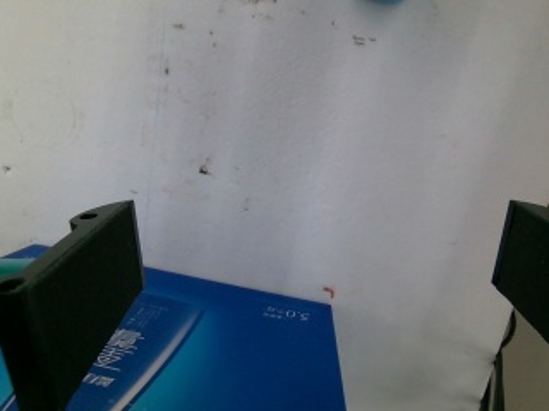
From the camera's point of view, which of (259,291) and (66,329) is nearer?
(66,329)

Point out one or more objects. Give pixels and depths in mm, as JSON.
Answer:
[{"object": "white sheet", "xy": [307, 129], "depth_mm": 271}]

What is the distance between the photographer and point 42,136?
28.6cm

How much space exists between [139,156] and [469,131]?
24.3cm

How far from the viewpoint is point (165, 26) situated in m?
0.26

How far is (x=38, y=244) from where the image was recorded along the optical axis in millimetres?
305

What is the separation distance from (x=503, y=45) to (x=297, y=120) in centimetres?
15.0

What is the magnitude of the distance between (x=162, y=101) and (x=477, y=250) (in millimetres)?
263

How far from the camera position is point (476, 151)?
0.27 meters

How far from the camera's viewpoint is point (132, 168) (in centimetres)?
28.6

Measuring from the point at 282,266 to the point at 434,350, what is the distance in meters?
0.14

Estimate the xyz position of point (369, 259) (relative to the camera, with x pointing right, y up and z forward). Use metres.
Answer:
(0.074, -0.042, 0.288)

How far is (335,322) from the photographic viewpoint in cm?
30.1

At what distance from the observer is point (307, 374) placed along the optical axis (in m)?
0.21

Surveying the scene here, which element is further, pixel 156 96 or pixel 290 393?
pixel 156 96

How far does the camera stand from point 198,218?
29.1 centimetres

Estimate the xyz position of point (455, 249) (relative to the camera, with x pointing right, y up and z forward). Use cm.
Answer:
(13.9, -3.4, 28.1)

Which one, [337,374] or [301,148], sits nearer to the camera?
[337,374]
